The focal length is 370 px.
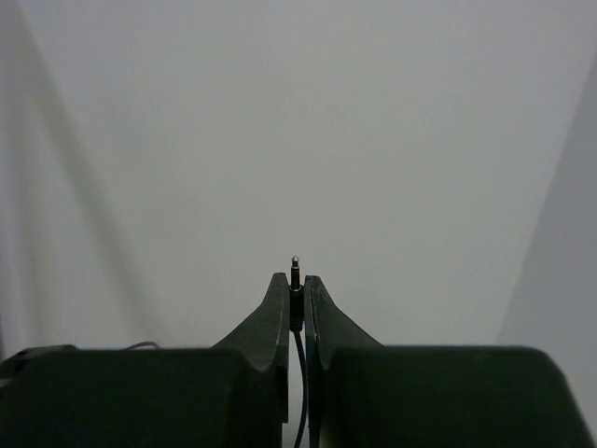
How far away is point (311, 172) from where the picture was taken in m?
0.702

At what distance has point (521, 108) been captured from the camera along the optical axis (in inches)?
27.54

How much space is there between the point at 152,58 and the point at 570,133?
80.2 cm

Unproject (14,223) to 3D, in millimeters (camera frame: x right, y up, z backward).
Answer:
(-550, 10, -685)

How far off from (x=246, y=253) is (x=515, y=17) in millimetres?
655

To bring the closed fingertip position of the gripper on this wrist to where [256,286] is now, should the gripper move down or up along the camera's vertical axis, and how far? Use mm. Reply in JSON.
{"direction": "down", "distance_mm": 100}

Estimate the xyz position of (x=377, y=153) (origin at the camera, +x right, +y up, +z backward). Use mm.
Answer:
(137, 144, -702)

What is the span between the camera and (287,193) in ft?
2.342

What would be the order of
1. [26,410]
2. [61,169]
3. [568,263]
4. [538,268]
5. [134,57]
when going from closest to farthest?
[26,410], [134,57], [61,169], [568,263], [538,268]

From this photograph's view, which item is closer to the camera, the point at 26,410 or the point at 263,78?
the point at 26,410

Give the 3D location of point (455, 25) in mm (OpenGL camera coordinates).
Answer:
(262, 353, -632)

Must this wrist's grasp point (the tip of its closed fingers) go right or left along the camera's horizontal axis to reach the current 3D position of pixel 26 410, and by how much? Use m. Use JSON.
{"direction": "left", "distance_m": 0.021}

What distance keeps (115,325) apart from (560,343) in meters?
0.913

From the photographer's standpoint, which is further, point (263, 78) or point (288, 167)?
point (288, 167)

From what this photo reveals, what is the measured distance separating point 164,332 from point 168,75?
1.727 ft

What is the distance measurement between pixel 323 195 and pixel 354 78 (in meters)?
0.220

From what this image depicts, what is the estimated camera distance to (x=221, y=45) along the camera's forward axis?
609 millimetres

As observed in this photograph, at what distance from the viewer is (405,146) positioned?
702 mm

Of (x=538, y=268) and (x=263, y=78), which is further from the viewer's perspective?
(x=538, y=268)

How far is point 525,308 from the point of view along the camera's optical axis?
0.816 m

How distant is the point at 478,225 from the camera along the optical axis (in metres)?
0.785

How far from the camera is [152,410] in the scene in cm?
3.0

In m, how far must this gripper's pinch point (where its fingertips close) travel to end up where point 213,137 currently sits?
0.569

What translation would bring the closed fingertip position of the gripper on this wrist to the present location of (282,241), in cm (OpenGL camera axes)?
(-4.4, -0.4, -60.0)

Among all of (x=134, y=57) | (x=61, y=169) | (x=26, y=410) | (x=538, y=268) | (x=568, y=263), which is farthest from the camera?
(x=538, y=268)

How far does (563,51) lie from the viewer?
667 millimetres

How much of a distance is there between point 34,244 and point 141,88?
1.227 ft
